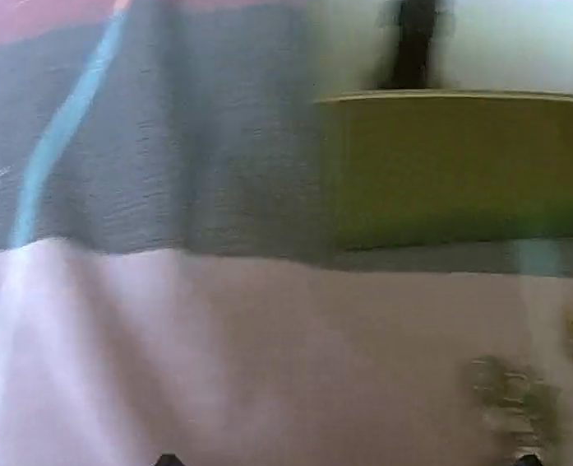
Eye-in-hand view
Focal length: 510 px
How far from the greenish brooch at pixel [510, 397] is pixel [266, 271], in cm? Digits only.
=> 9.1
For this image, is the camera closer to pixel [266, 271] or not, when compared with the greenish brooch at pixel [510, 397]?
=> No
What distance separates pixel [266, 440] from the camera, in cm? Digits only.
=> 14.3
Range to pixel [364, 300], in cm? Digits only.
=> 16.4
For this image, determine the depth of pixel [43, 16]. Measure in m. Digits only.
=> 0.296
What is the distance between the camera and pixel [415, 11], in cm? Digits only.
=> 17.0
